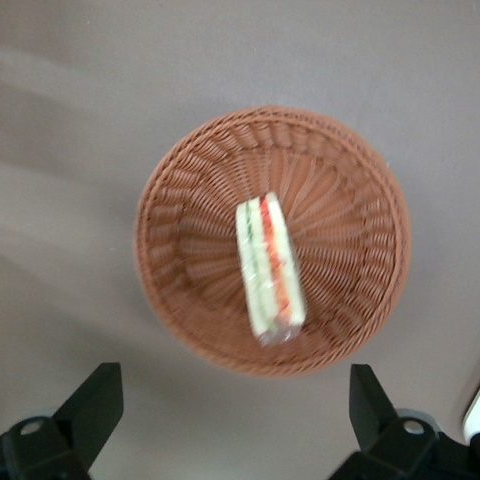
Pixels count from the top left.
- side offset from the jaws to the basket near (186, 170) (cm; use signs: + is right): -7.3
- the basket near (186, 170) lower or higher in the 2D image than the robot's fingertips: higher
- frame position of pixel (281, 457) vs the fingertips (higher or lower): lower
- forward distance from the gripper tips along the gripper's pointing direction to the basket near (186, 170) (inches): 10.6
